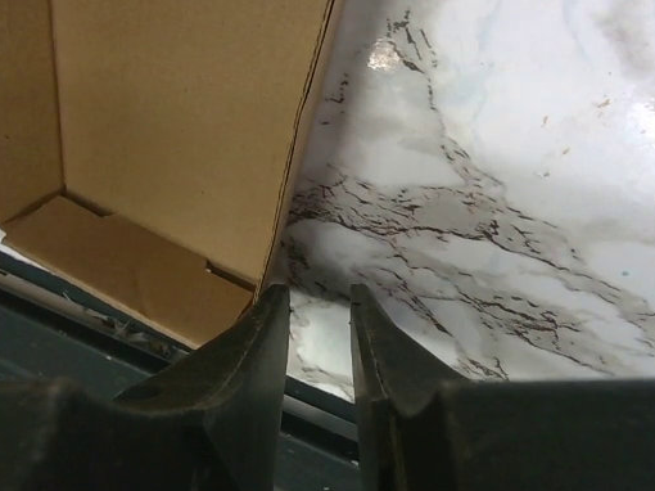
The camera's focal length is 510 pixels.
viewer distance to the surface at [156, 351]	22.2 cm
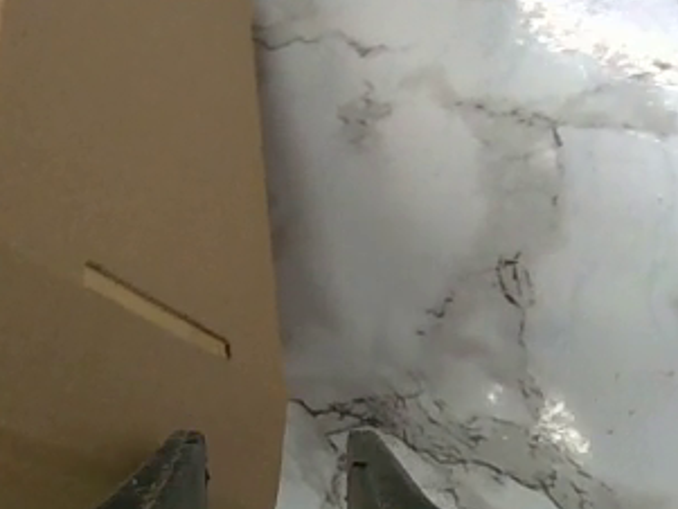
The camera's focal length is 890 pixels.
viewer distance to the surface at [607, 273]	20.6 cm
